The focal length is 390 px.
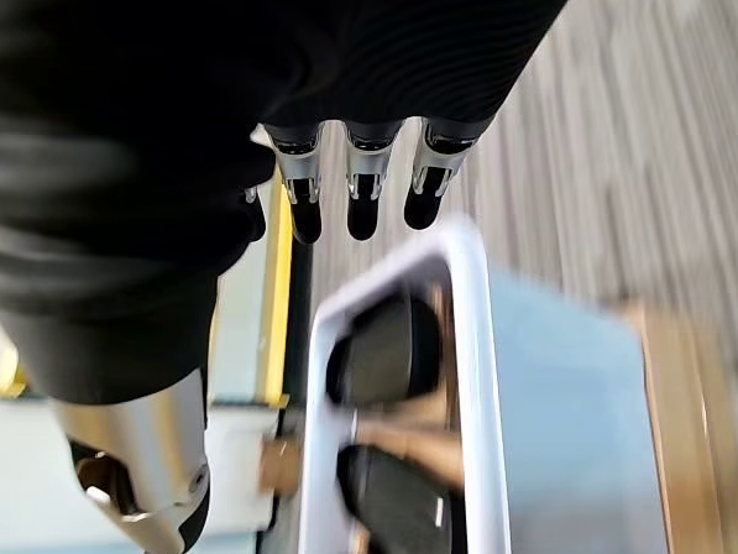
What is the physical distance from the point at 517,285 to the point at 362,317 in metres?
0.18

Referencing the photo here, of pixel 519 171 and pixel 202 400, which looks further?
pixel 519 171

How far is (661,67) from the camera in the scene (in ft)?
1.81

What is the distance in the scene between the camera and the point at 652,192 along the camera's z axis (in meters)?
0.55

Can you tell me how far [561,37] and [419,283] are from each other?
586 millimetres

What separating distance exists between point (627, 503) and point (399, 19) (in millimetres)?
382

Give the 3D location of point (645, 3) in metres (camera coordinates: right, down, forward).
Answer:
(0.382, -0.378, 0.572)

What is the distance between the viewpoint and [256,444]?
4.957ft

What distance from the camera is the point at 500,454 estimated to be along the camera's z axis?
245 mm

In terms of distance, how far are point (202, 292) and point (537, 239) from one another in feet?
2.37

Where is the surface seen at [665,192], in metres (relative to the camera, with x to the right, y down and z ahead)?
(0.385, -0.109, 0.538)

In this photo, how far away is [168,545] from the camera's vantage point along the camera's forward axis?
0.276 feet

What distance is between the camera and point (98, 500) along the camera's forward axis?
0.07 meters

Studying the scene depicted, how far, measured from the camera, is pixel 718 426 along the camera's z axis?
40.1 centimetres

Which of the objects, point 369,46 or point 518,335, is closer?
point 369,46

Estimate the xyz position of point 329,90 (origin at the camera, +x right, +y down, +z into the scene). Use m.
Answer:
(-0.008, -0.036, 0.076)

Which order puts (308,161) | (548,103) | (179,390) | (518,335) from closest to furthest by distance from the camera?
(179,390)
(308,161)
(518,335)
(548,103)

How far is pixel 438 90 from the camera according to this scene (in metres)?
0.08

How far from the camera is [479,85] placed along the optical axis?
8.0 cm

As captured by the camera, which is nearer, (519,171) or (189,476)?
(189,476)

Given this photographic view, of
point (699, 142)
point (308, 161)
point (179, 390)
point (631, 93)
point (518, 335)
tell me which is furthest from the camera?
point (631, 93)

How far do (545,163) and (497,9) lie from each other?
0.71m

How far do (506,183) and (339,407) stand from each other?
542 mm
